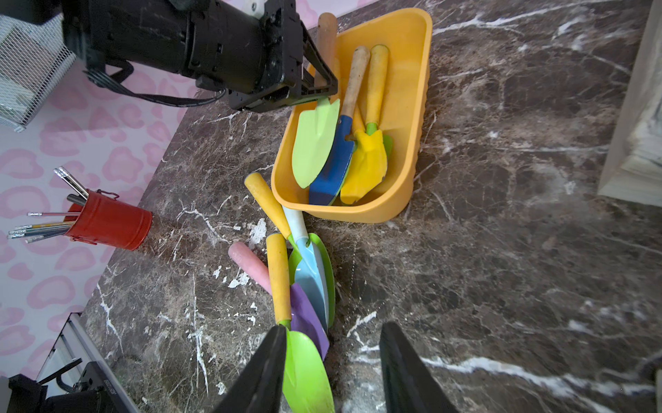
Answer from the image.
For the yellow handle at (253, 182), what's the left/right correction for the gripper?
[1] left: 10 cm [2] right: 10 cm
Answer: 1
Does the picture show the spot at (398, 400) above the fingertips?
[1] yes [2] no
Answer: 2
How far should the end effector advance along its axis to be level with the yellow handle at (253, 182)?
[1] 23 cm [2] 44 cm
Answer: 1
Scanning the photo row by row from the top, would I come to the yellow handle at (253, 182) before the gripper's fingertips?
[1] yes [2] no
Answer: 1
